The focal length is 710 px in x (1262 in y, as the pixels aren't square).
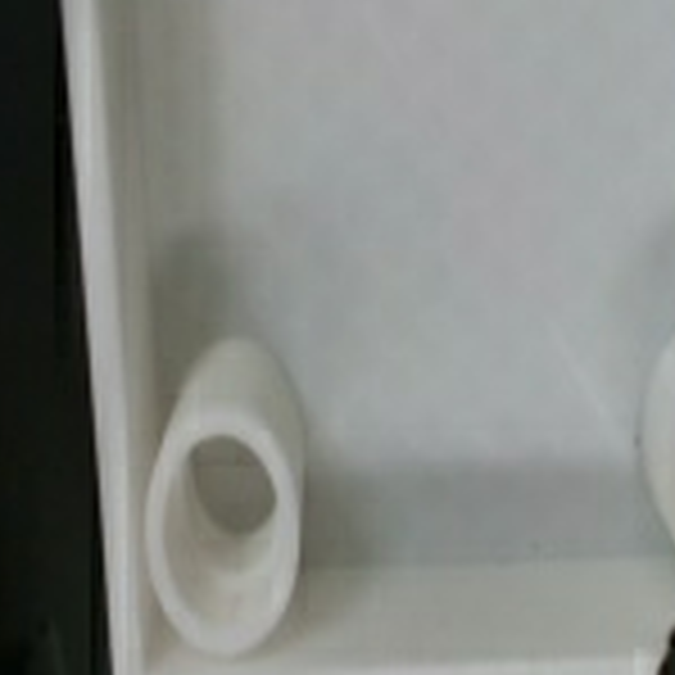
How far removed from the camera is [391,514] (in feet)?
0.596

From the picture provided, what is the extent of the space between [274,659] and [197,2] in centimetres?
8.5

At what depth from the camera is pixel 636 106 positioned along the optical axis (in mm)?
166

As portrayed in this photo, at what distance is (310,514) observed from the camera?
0.595 feet

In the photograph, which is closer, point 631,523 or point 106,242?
point 106,242

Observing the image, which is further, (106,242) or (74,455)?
(74,455)

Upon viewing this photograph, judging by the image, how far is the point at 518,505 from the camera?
7.16 inches

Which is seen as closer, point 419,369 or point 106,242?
point 106,242

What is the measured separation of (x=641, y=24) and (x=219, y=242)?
0.100 meters

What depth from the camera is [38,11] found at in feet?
0.527

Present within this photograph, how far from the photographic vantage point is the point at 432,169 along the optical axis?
168 mm

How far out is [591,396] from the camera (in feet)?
0.583

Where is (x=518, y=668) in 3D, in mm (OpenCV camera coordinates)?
(40, 41, 160)

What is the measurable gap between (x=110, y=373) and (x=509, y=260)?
9.2 centimetres

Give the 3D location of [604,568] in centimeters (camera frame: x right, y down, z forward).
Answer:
(6.6, 3.2, 18.2)

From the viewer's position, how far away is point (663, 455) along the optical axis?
169 millimetres

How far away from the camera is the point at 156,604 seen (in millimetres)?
164

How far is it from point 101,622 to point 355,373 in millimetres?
77

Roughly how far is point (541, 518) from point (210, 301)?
0.088 metres

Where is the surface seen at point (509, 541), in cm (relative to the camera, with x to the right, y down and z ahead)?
(4.4, 2.9, 18.4)

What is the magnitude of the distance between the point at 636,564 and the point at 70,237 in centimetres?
14.7
